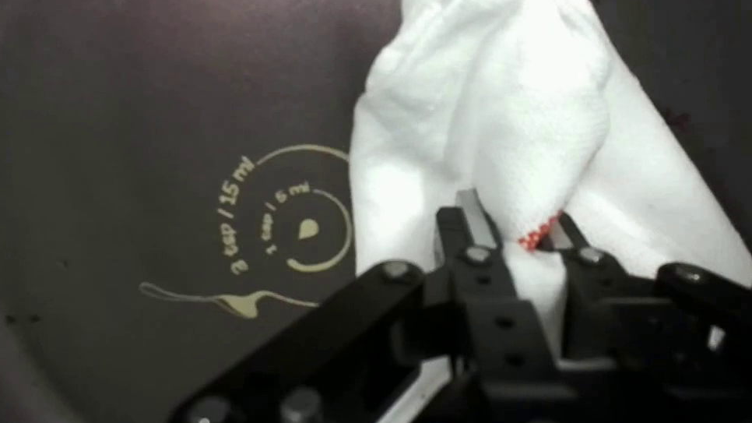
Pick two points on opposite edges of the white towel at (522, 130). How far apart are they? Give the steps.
True size: about 8.8 cm
Opposite edges: (356, 226), (628, 70)
Size in pixels = sqrt((628 - 356)^2 + (226 - 70)^2) = 314 px
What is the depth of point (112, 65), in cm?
18.5
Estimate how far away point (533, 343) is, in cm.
9.4
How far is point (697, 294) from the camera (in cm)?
11.5
